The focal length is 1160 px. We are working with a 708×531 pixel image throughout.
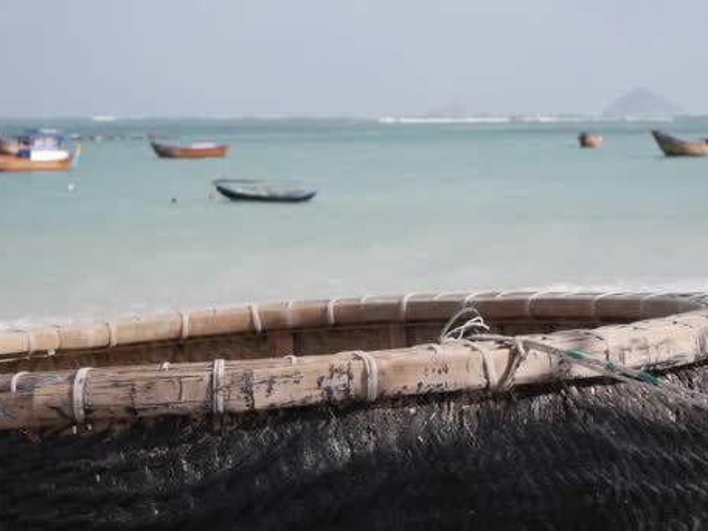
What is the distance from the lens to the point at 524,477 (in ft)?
7.53

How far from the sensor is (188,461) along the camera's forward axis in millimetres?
2179

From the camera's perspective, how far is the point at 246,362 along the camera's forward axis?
219 centimetres

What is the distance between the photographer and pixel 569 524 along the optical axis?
2.34 metres

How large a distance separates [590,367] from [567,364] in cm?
5

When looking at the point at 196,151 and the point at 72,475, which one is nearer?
the point at 72,475

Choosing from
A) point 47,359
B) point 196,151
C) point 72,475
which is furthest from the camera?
point 196,151

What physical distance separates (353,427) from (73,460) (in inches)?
20.5

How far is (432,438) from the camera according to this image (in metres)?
2.23

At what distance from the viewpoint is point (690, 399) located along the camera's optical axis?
2306 mm

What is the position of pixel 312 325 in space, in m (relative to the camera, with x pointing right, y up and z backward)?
(-0.13, -0.19, -3.72)

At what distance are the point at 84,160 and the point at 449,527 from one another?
1714 inches

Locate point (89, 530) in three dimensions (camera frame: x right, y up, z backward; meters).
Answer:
(-0.50, -0.50, -2.20)

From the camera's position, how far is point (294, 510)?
2.22m

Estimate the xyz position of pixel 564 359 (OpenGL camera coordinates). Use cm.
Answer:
(41, -18, -225)

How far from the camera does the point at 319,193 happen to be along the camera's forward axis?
2549 cm

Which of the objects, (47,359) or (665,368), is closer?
(665,368)

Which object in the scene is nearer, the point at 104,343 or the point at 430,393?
the point at 430,393

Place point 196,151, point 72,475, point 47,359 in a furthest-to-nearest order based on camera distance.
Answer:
point 196,151 > point 47,359 > point 72,475

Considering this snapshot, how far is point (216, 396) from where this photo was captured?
2.12 m

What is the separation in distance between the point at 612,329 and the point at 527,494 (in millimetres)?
380

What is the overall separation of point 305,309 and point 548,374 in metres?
1.54

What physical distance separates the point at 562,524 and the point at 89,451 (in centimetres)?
95
